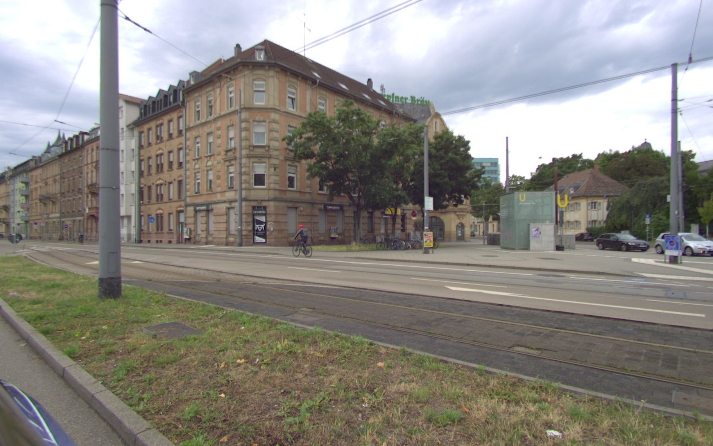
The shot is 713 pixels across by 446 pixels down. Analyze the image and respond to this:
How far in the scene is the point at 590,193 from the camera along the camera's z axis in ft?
224

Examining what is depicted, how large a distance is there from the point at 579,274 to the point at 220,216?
96.9 ft

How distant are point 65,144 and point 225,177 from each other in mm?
52137

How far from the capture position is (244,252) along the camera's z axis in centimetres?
2806

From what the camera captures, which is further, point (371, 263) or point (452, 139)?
point (452, 139)

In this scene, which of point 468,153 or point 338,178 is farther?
point 468,153

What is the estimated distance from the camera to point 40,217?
77106 mm

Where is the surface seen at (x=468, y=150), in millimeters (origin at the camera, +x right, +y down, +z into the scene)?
(10907, -6824, 38257)

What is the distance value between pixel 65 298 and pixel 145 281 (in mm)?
3784

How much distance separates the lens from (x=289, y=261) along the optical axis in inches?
788

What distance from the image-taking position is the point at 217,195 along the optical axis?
35.6 metres

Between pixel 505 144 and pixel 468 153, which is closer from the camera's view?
pixel 468 153

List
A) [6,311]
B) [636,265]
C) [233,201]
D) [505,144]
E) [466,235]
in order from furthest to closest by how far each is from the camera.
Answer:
[466,235] → [505,144] → [233,201] → [636,265] → [6,311]

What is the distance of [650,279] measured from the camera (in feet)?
41.7

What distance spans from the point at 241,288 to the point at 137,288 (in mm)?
2404

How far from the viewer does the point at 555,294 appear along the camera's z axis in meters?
8.99

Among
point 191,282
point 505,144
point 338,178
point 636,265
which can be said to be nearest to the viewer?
point 191,282

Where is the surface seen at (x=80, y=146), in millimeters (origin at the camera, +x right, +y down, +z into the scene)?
(-44709, -12109, 62203)

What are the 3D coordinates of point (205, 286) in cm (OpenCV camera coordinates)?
(-408, 166, 1043)

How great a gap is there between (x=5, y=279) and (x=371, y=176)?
22.8 m

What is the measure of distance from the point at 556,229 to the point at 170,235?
121 feet

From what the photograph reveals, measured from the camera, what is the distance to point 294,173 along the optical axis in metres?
35.5

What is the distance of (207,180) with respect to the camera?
3738cm
